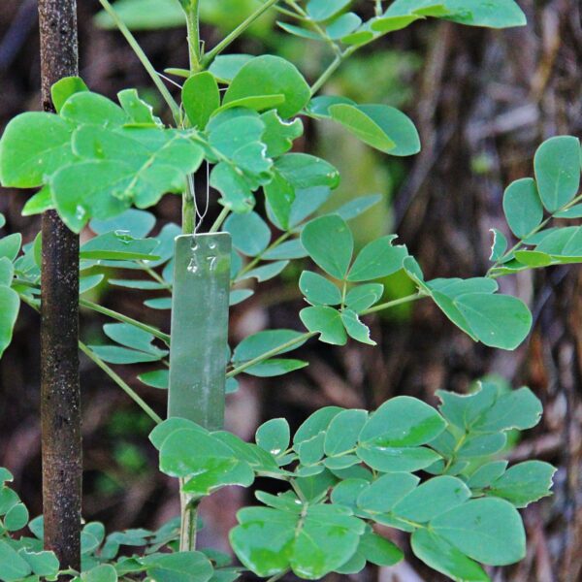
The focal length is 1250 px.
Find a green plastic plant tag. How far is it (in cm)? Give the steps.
Pixel: (199, 328)
Opposite edges: (197, 421), (203, 235)
Apparent size = sqrt((203 - 197)^2 + (421 - 235)^2) = 186 px
Real size ≈ 8.2 cm
Depth = focal length * real size / apparent size = 1250 * 8.2 / 186 = 55.1 cm
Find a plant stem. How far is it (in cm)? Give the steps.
Pixel: (125, 319)
Opposite edges: (80, 300), (169, 339)
Apparent size = sqrt((169 - 80)^2 + (339 - 300)^2) = 97 px
Real size ≈ 4.7 cm
Depth = focal length * real size / apparent size = 1250 * 4.7 / 97 = 60.6 cm
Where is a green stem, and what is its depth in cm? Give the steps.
Pixel: (104, 367)
Opposite edges: (18, 293), (161, 421)
Apparent size = sqrt((161 - 18)^2 + (421 - 293)^2) = 192 px
Real size ≈ 9.4 cm
Depth = focal length * real size / apparent size = 1250 * 9.4 / 192 = 61.2 cm
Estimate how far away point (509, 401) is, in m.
0.666
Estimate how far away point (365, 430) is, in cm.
56.1
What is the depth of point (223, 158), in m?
0.469
